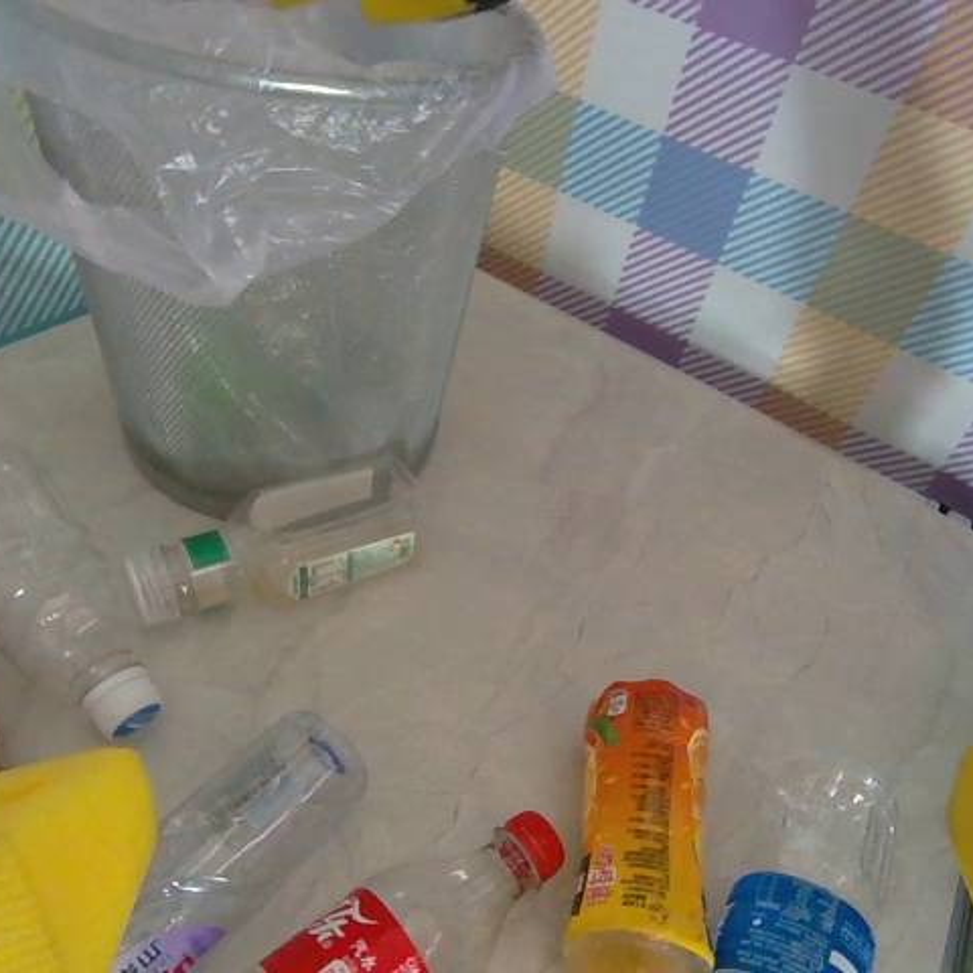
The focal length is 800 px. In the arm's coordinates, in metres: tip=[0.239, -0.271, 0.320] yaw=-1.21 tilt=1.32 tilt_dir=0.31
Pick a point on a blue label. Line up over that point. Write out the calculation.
Blue label: at (783, 923)
Spot straight below the gripper: below the picture
Offset right in the picture ≈ 0.148 m
Offset up in the picture ≈ 0.081 m
Picture right, in the arm's axes = (cos(yaw), sin(yaw)) = (cos(-1.21), sin(-1.21)) = (0.353, -0.936)
Picture up, in the arm's axes = (-sin(yaw), cos(yaw)) = (0.936, 0.353)
Move = offset right × picture right + offset up × picture up = 0.148 × (0.353, -0.936) + 0.081 × (0.936, 0.353) = (0.128, -0.110) m
New position = tip + move = (0.239, -0.271) + (0.128, -0.110) = (0.367, -0.381) m
Distance to move = √(0.128² + (-0.110)²) = 0.169 m
Already lined up (within 0.02 m)? 0.169 ≥ 0.02, so no
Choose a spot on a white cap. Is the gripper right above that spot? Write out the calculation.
White cap: at (124, 700)
Spot straight below the gripper: below the picture
Offset right in the picture ≈ -0.149 m
Offset up in the picture ≈ 0.169 m
Picture right, in the arm's axes = (cos(yaw), sin(yaw)) = (cos(-1.21), sin(-1.21)) = (0.353, -0.936)
Picture up, in the arm's axes = (-sin(yaw), cos(yaw)) = (0.936, 0.353)
Move = offset right × picture right + offset up × picture up = -0.149 × (0.353, -0.936) + 0.169 × (0.936, 0.353) = (0.106, 0.199) m
New position = tip + move = (0.239, -0.271) + (0.106, 0.199) = (0.345, -0.072) m
Distance to move = √(0.106² + 0.199²) = 0.225 m
Lined up (within 0.02 m)? 0.225 ≥ 0.02, so no
